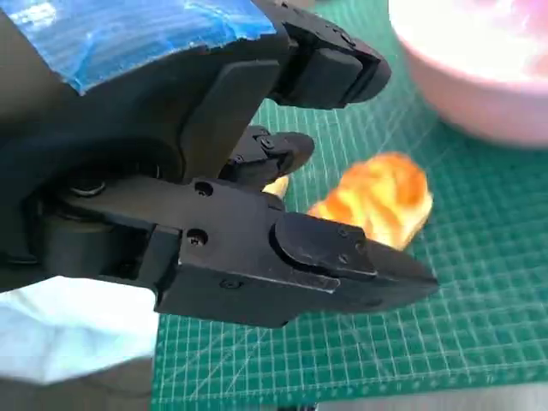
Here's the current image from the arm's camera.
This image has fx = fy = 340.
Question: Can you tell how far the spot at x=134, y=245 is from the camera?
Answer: Depth: 6.6 cm.

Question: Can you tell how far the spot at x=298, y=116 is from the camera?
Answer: Depth: 34.2 cm.

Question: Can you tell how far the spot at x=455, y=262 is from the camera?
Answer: Depth: 22.1 cm.

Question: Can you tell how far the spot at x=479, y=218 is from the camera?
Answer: Depth: 23.0 cm.

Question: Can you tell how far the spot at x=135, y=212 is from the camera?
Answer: Depth: 6.1 cm.

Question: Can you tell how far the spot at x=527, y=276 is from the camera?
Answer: Depth: 20.2 cm.

